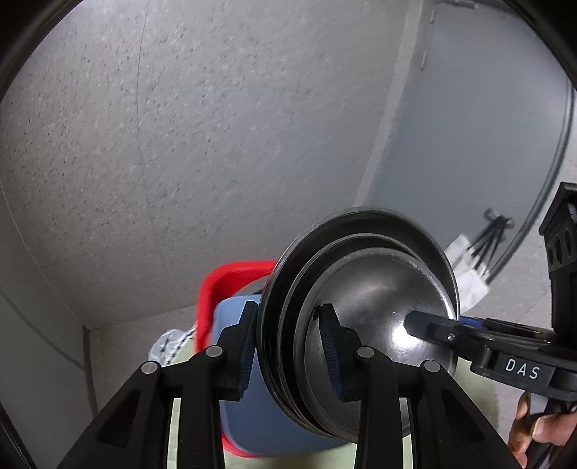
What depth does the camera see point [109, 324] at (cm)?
96.3 cm
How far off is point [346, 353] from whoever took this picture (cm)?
8.1 cm
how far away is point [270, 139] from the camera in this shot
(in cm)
79.4 cm
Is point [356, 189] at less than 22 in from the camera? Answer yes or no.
no
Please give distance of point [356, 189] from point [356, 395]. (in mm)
1347 mm
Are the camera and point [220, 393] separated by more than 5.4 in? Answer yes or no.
no
